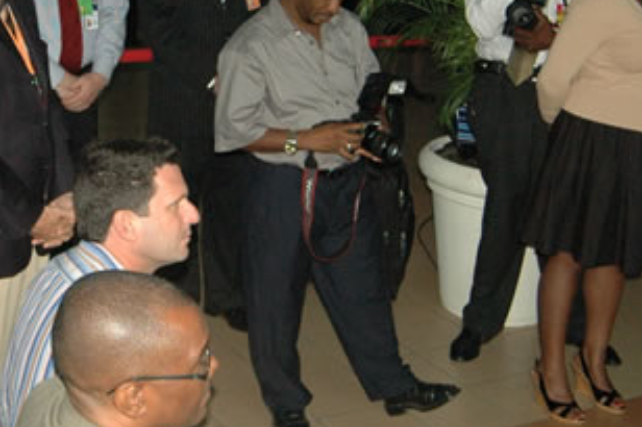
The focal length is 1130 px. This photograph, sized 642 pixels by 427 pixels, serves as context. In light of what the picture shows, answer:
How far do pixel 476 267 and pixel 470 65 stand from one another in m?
0.81

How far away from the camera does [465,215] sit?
4642 mm

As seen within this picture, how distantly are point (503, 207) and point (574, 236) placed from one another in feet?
1.50

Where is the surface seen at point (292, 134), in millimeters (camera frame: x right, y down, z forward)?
(-90, -247, 3534)

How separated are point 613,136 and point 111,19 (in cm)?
195

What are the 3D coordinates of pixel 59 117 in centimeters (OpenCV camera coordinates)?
(-78, -29, 331)

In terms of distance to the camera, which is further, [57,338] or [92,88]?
[92,88]

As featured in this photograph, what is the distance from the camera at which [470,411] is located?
4.14 metres

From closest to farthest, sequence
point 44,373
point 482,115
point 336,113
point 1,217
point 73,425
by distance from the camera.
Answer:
1. point 73,425
2. point 44,373
3. point 1,217
4. point 336,113
5. point 482,115

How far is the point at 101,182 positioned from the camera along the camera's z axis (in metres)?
2.39

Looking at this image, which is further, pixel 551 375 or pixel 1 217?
pixel 551 375

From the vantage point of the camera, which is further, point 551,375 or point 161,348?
point 551,375

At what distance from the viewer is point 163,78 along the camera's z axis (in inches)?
180

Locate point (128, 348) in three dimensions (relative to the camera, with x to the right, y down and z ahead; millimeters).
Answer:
(-307, 216, 1787)

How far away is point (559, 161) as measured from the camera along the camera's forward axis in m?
3.91

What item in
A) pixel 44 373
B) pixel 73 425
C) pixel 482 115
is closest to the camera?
pixel 73 425

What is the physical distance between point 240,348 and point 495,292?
3.32ft

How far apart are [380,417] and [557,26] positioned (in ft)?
4.93

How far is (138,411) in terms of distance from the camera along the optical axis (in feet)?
5.99

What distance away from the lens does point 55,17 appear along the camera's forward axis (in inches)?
166

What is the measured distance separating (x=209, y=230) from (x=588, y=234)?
1.60m

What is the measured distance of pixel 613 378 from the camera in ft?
14.8

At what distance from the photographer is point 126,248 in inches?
94.8
